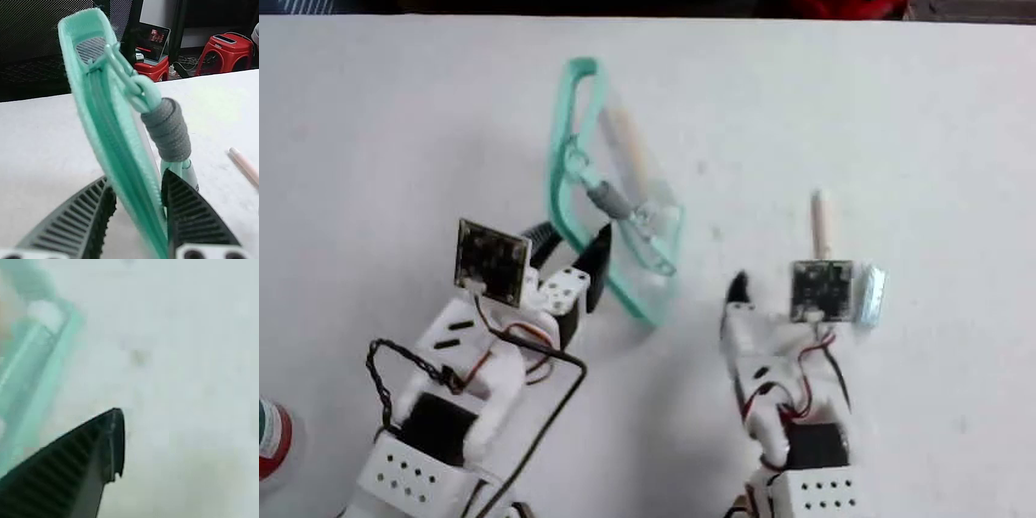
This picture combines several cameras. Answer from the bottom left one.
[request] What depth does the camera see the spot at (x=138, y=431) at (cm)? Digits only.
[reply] 19.9
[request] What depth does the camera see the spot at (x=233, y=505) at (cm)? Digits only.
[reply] 18.1
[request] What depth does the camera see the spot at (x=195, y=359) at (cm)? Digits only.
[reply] 21.3
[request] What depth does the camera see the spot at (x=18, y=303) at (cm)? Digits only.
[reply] 24.1
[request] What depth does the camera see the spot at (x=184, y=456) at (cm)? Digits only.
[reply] 19.2
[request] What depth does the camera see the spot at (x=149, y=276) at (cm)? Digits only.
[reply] 23.9
